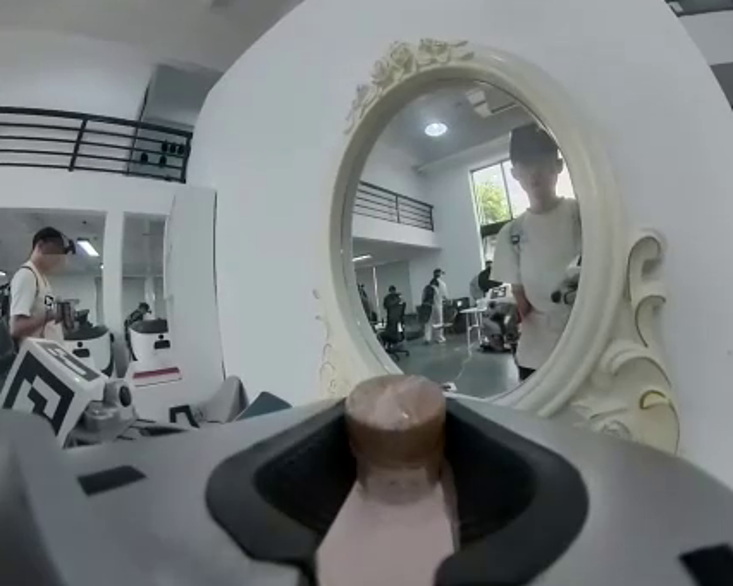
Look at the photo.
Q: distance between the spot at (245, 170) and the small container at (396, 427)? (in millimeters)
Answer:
1281mm
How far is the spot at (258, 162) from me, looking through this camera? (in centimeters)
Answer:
94.3cm
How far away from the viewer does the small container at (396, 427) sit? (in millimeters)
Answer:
83mm
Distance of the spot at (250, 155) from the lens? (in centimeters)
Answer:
103.0cm
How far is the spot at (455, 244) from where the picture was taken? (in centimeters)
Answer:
39.4cm
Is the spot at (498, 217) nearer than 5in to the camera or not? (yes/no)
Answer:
no
